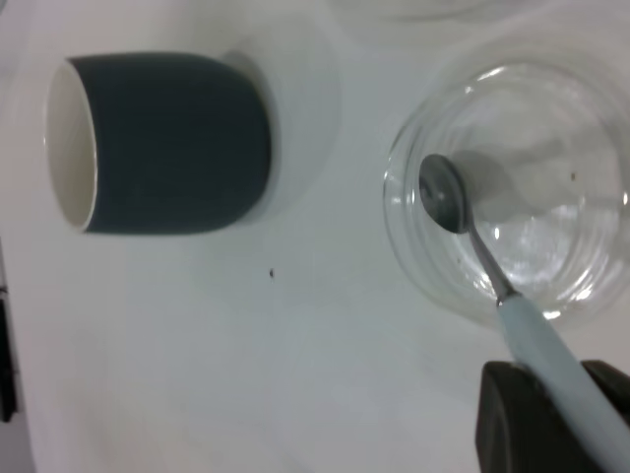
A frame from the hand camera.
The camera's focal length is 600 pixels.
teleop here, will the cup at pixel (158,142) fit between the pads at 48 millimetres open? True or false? false
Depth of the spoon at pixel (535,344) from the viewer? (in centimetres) 12.1 centimetres
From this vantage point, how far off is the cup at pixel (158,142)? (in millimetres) 262 millimetres
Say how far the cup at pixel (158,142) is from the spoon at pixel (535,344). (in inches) 7.5 inches
